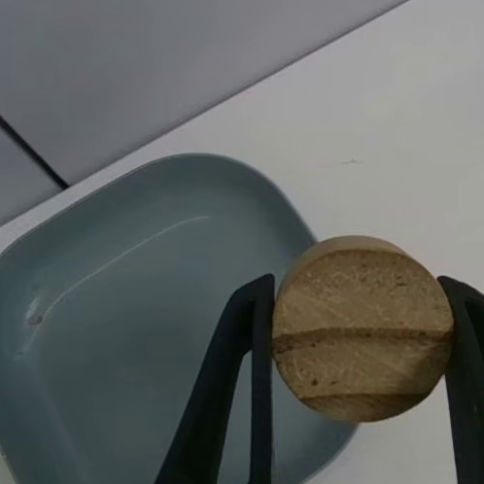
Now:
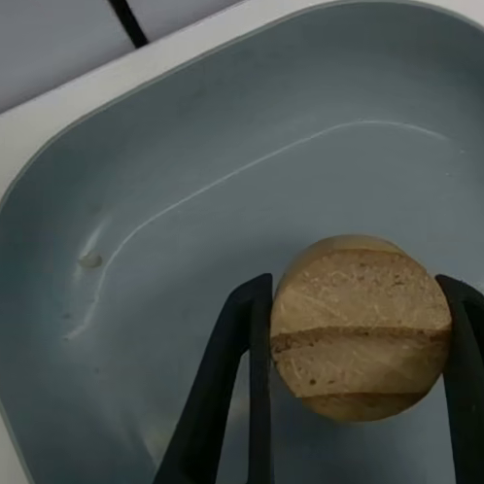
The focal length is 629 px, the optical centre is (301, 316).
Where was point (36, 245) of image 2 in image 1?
[0, 311]
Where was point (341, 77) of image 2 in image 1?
[176, 197]
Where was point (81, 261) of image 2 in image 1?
[27, 320]
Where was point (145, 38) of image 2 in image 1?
[66, 184]
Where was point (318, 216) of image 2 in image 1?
[170, 279]
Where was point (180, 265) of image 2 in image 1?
[89, 317]
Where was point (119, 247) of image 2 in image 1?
[51, 309]
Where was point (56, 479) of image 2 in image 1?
[13, 446]
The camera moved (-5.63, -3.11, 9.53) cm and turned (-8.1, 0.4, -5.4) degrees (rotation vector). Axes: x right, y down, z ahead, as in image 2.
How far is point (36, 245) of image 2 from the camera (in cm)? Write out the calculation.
Same point in image 1: (0, 311)
Lens distortion: small
Corrected for the turn = (0, 311) rotated by (8.1, -0.4, 5.4) degrees = (-4, 192)
Shift in y = 192 − 245 = -53 px
Pixels from centre = 192 − 316 = -124 px
Depth = (focal length × move down − pixels from centre × move ahead) ÷ shift = (629 × (-3.11) − (-124) × 9.53) ÷ (-53) = (-1956.19 − (-1181.72)) ÷ (-53) = -774.47 ÷ (-53) = 14.6 cm
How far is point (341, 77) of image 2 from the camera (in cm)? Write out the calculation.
Same point in image 1: (176, 197)
Lens distortion: small
Corrected for the turn = (176, 197) rotated by (8.1, -0.4, 5.4) degrees = (183, 89)
Shift in x = 183 − 341 = -158 px
Pixels from centre = 183 − 301 = -118 px
Depth = (focal length × move right − pixels from centre × move ahead) ÷ shift = (629 × (-5.63) − (-118) × 9.53) ÷ (-158) = (-3541.27 − (-1124.54)) ÷ (-158) = -2416.73 ÷ (-158) = 15.3 cm
